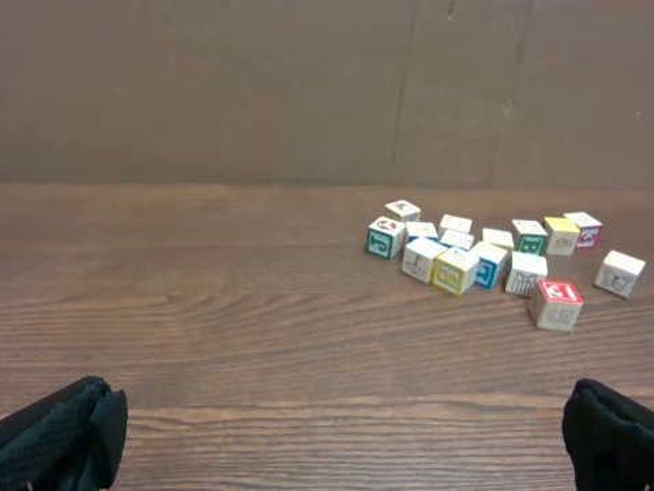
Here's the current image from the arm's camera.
How far does the point at (x=192, y=233) lie from the point of view of this shot? A rough figure will do. Write numbers in words. Four hundred eighty-six millimetres
The point at (x=337, y=401): more than 670 millimetres from the lens or not? (Y/N) N
checking depth order, the point at (x=109, y=433) or the point at (x=354, y=315) nearer the camera? The point at (x=109, y=433)
Not the pixel distance, the real one: how far is the point at (x=132, y=194) from the point at (x=109, y=433)? A rough figure will do. Write numbers in words. Five hundred twenty-three millimetres
